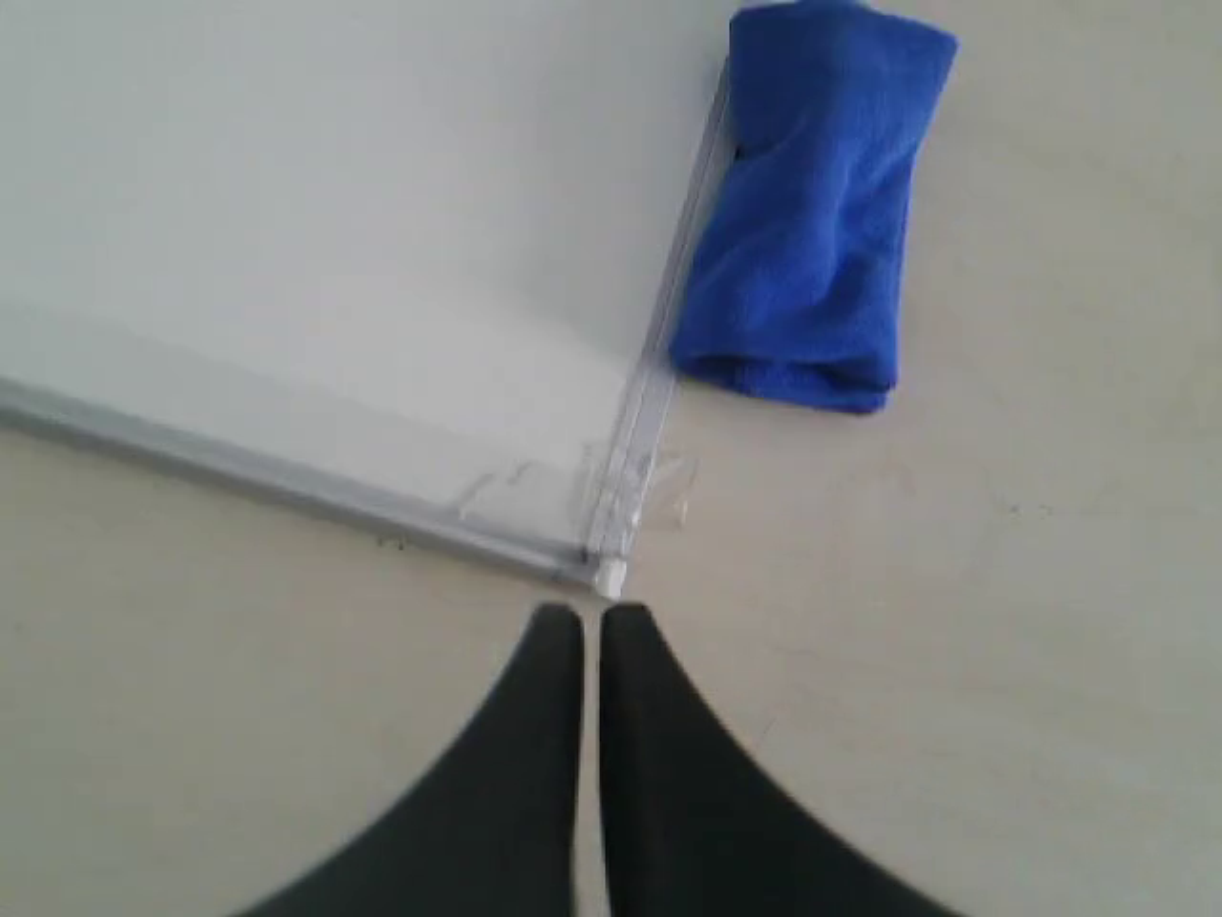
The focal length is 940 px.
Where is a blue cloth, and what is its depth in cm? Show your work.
Location: (791, 310)
Opposite edges: (724, 183), (906, 218)
Size in the image = √((906 - 724)² + (218 - 183)²) = 185 px
Physical size ≈ 6.9 cm
Depth = focal length · physical size / size in the image = 940 · 6.9 / 185 = 35.1 cm
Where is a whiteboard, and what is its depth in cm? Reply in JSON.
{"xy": [340, 253], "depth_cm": 33.7}
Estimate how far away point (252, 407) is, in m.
0.320
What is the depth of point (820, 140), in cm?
32.5
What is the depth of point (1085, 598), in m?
0.355
